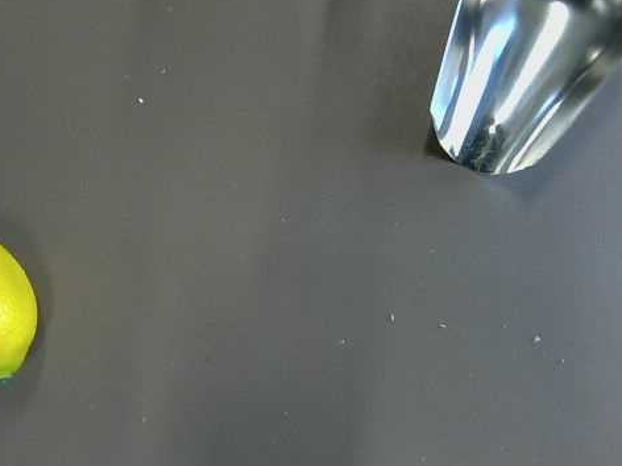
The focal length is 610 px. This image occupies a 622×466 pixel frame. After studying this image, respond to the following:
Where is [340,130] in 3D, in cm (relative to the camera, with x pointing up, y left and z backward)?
(6.2, -1.8, -37.3)

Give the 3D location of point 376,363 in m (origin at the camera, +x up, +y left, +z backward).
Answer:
(-0.075, -0.037, -0.346)

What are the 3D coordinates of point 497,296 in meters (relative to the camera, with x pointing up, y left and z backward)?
(-0.036, -0.106, -0.345)

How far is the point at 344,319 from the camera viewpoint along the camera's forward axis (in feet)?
1.155

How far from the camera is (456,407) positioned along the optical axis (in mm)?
336

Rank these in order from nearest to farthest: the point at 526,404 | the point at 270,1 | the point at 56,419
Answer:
the point at 526,404, the point at 56,419, the point at 270,1

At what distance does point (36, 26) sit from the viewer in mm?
408

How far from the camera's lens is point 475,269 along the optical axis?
349 mm

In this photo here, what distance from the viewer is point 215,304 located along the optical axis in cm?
36.2

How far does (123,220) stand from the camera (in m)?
0.378

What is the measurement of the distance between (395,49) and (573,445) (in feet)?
0.828

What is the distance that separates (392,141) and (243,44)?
0.114m

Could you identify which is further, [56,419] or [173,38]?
[173,38]

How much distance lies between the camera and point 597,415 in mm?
327

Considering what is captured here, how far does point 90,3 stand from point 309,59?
15.2 centimetres

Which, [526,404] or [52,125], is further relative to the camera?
[52,125]

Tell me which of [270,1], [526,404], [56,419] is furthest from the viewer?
[270,1]

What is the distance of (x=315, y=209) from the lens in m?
0.366

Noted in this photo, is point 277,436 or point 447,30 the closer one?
point 277,436

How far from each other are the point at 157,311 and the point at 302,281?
0.089m

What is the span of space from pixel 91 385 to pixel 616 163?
1.094ft

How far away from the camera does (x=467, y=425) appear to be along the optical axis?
334mm

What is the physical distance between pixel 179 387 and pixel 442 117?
218mm
